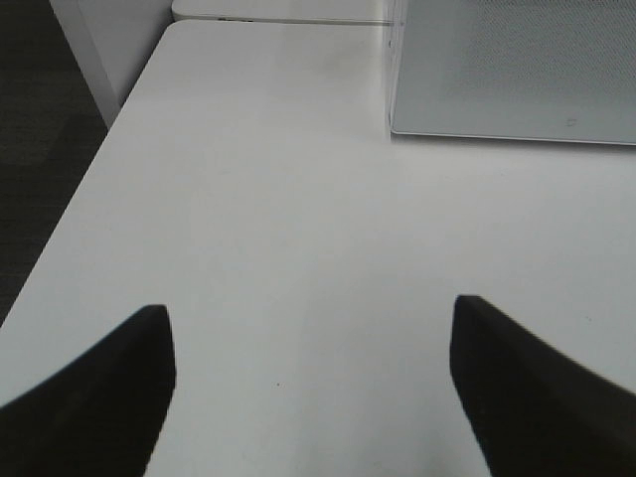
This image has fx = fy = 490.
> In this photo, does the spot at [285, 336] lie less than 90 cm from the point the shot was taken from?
yes
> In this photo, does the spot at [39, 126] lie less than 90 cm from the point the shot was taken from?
no
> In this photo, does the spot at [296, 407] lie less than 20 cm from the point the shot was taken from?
no
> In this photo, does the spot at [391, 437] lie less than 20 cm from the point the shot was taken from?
no
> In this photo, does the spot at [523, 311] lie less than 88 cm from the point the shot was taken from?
yes
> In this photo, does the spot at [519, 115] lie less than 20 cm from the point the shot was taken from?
no
